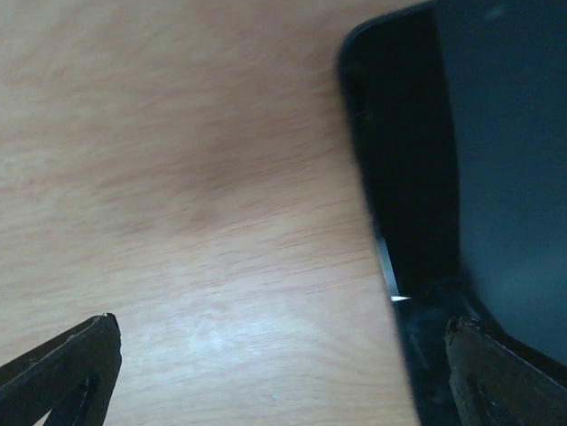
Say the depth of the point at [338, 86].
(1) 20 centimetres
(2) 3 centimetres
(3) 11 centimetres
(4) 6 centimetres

(3)

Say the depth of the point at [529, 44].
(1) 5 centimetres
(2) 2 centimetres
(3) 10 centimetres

(3)

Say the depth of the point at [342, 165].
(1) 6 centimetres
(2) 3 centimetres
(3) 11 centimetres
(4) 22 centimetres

(3)

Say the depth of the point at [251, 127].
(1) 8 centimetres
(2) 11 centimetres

(2)

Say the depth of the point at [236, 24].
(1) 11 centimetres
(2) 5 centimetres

(1)

